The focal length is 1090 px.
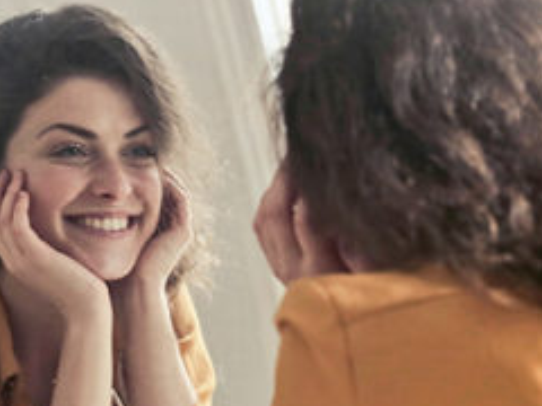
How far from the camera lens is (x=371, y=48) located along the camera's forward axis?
84 cm

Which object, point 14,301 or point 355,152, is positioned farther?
point 14,301

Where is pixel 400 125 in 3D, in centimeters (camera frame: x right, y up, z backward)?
(10, 6, -82)

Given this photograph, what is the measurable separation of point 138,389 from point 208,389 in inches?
3.6

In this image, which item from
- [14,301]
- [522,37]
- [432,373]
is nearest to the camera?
[432,373]

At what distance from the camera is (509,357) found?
703 mm

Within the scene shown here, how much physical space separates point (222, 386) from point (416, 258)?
1.55 feet

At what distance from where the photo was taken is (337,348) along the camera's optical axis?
2.34 feet

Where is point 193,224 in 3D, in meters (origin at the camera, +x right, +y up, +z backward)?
(-0.09, -0.02, -1.19)

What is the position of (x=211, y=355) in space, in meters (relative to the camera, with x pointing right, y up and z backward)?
(-0.07, -0.17, -1.19)

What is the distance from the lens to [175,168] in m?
1.18

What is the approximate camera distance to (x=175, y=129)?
1.18 m

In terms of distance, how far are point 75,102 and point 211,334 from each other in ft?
0.96

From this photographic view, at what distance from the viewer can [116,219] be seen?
113 centimetres

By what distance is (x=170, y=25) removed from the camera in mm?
1188

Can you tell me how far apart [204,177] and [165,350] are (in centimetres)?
20

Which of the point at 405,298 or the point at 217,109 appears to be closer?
the point at 405,298

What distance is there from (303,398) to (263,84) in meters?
0.56

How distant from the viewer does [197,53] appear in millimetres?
1205

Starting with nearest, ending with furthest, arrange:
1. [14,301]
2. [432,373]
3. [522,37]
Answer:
[432,373] < [522,37] < [14,301]

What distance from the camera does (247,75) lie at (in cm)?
123
